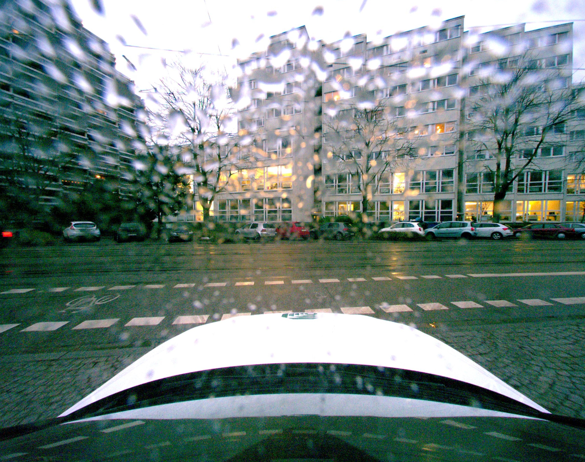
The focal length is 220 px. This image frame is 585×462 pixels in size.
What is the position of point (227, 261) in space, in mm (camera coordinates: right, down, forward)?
(-2538, 1145, 8071)

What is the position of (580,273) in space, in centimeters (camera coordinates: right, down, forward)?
(800, 122, 617)

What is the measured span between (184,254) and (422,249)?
453 inches

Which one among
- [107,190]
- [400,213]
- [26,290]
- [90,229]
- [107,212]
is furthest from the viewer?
[107,190]

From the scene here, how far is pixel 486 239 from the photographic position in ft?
56.5

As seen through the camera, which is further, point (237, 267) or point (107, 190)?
point (107, 190)

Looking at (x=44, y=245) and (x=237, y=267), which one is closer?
(x=237, y=267)

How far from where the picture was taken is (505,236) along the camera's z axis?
17.9 m

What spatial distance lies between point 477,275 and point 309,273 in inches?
180

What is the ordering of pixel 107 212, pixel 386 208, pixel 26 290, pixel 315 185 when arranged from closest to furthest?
pixel 26 290, pixel 107 212, pixel 315 185, pixel 386 208

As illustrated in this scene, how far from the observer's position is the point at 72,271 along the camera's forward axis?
661 cm

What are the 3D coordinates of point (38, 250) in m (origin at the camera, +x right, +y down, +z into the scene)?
(-16.77, 1.34, 14.23)

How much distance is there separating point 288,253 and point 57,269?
7.72 meters

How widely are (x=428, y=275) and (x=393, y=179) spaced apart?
2634cm

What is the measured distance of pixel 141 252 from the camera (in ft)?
35.1

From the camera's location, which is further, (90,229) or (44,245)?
(90,229)

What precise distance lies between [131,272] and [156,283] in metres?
1.56

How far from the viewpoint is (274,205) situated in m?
32.1

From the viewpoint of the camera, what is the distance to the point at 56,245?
46.1ft

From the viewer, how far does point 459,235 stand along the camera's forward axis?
18.3 meters

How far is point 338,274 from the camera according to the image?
618cm

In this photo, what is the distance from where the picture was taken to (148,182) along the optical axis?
20.2 m

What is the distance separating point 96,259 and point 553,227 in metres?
32.8
